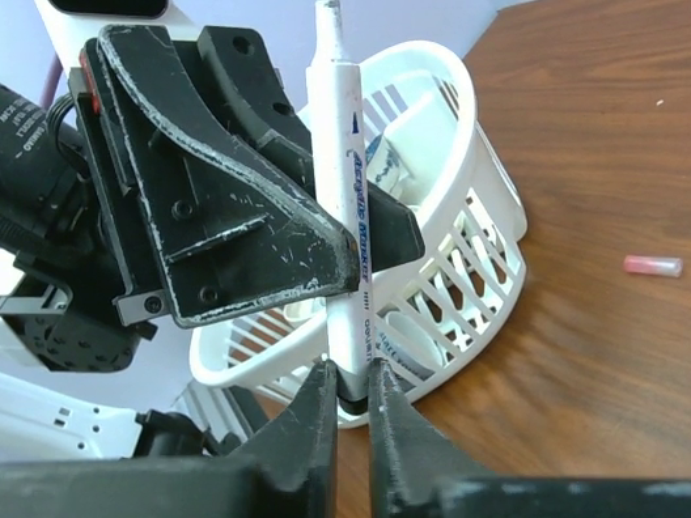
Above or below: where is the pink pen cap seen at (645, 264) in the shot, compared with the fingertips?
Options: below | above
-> above
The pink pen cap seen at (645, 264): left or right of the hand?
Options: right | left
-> right
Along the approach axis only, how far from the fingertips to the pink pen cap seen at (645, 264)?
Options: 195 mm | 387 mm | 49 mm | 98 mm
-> 195 mm
